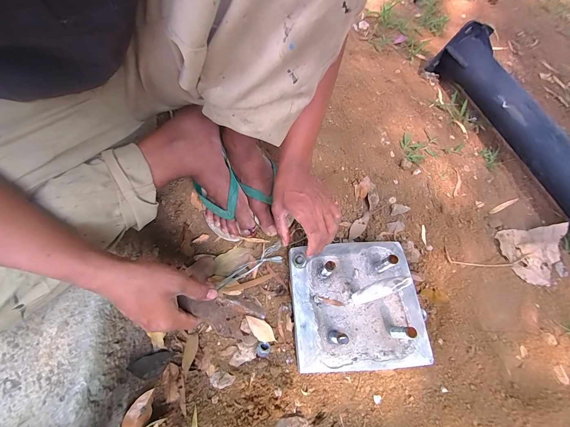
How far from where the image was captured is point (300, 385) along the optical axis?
420 millimetres

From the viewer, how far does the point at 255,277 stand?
49.3 centimetres

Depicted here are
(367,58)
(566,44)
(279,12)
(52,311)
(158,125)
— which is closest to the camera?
(279,12)

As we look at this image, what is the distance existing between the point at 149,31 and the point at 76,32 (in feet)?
0.224

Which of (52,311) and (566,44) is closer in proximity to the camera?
(52,311)

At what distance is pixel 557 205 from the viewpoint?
0.646 m

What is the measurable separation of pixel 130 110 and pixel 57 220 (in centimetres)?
18.3

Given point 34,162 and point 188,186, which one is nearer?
point 34,162

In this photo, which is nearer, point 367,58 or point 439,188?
point 439,188

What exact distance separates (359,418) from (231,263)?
1.112 feet

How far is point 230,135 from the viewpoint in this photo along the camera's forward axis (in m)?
0.460

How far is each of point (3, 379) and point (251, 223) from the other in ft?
1.297

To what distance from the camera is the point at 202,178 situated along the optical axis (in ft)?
1.448

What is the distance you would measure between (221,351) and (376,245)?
1.095 ft

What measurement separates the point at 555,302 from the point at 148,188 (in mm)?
845

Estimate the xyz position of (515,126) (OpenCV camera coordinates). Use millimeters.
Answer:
(567, -214, 635)

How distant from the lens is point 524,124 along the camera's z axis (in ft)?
2.024

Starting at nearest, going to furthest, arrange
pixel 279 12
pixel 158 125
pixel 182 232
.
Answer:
1. pixel 279 12
2. pixel 182 232
3. pixel 158 125

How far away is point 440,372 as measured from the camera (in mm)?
477

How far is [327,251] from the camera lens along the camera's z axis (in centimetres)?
45.2

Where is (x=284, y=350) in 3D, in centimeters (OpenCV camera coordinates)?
(-0.1, 23.7, 44.6)

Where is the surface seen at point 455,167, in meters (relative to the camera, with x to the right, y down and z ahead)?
(0.442, -0.120, 0.670)

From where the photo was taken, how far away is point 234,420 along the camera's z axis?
1.371 feet
